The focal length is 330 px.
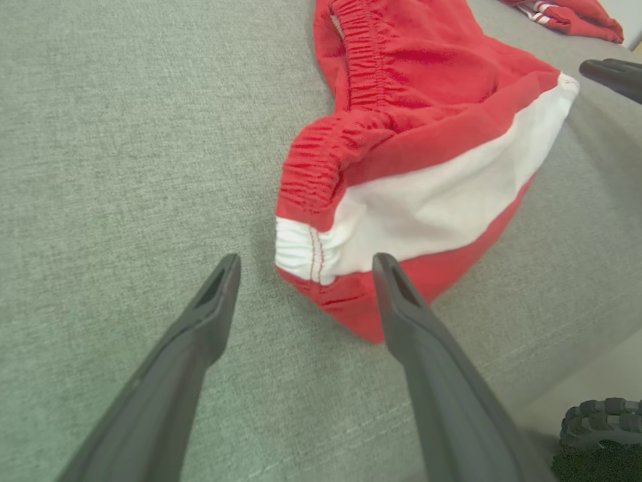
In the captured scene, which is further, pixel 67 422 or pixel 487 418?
pixel 67 422

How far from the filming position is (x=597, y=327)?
0.19 m

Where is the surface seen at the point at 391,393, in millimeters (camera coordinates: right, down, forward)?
(28, 61, 127)

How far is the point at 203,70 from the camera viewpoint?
169 mm

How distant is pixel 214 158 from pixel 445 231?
0.11m

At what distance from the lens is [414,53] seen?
0.589 feet

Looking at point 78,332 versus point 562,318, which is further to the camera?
point 562,318

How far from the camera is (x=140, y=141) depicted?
13.6 cm

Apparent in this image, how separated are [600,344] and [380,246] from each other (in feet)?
0.56

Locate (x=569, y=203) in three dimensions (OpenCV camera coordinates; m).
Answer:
(0.156, -0.024, 0.206)

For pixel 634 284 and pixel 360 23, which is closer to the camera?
pixel 360 23

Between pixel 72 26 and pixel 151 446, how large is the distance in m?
0.22

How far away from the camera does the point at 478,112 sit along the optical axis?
0.510 ft

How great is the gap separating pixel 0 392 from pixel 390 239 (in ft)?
0.46

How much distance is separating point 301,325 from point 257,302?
0.02m

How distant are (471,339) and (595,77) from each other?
0.22m

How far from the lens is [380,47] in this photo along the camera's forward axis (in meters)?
0.18

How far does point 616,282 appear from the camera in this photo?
20.1cm

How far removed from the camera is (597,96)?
0.29 metres

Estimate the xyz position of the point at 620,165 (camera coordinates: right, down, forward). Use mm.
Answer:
(223, -56, 243)

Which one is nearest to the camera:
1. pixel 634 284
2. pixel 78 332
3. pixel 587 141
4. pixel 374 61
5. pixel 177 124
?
pixel 78 332

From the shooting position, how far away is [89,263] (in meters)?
0.11

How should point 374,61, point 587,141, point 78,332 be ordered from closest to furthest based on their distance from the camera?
point 78,332 → point 374,61 → point 587,141
